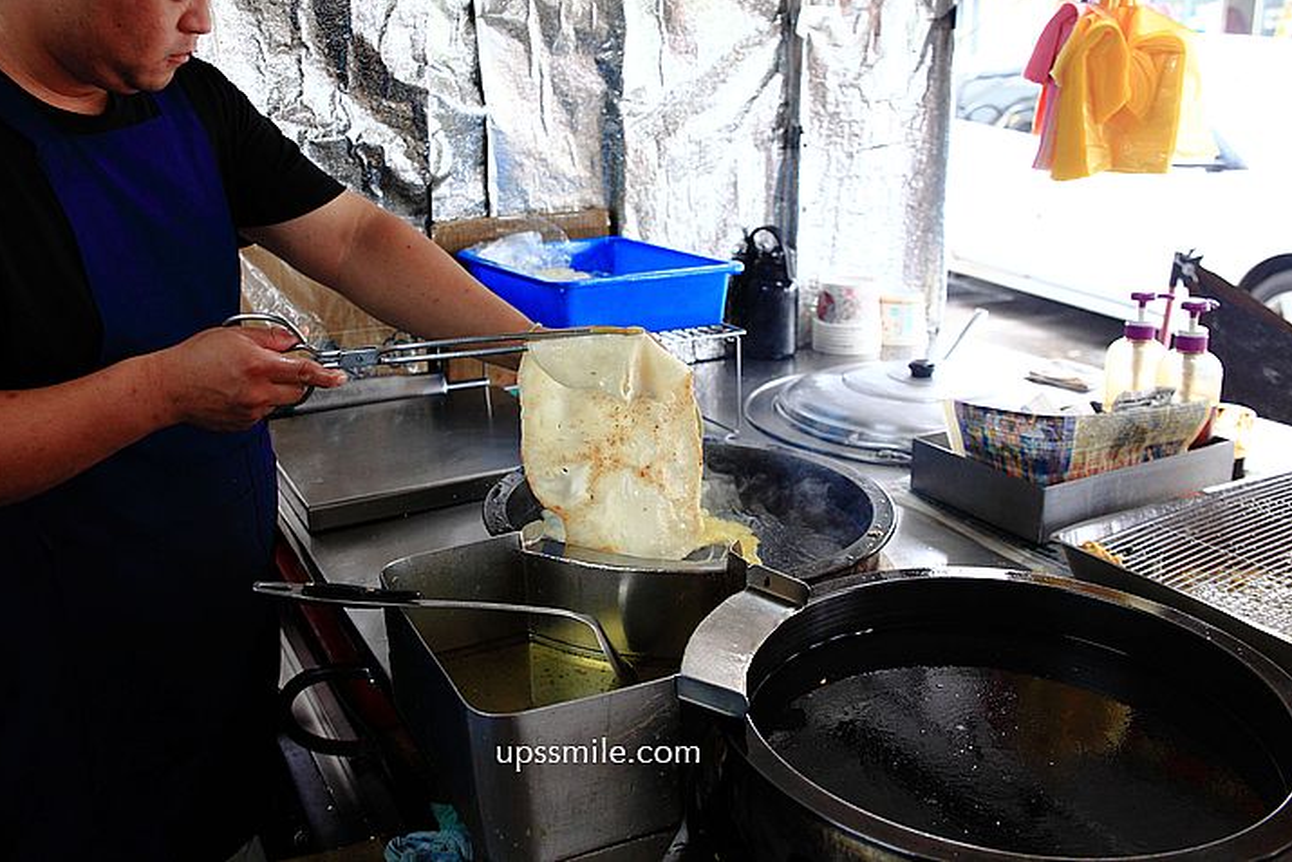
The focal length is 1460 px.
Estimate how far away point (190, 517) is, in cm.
156.0
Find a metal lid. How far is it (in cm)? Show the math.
Location: (875, 402)
Endpoints: (777, 411), (991, 385)
Span in the image = √((991 - 777)² + (411 - 385)²) = 216 px
Real span ≈ 30.1 cm
Distance = focal length · real span / span in the image = 1460 · 30.1 / 216 = 203.5 cm
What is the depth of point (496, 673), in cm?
136.7
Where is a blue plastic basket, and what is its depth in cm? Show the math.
Location: (617, 288)
Endpoints: (458, 255), (725, 288)
Span in the image = √((725 - 458)² + (288 - 255)²) = 269 px
Real span ≈ 39.6 cm
Distance = focal length · real span / span in the image = 1460 · 39.6 / 269 = 214.9 cm
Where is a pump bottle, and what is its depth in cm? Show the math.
Location: (1193, 362)
Endpoints: (1193, 299), (1197, 440)
Span in the image = √((1197 - 1193)² + (440 - 299)²) = 141 px
Real span ≈ 17.8 cm
Distance = focal length · real span / span in the image = 1460 · 17.8 / 141 = 184.3 cm
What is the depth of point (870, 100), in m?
2.54
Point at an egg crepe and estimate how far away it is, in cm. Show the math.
Location: (615, 443)
Endpoints: (570, 338), (664, 557)
Span in the image = √((664 - 570)² + (557 - 338)²) = 238 px
Real span ≈ 24.3 cm
Distance = focal length · real span / span in the image = 1460 · 24.3 / 238 = 149.1 cm
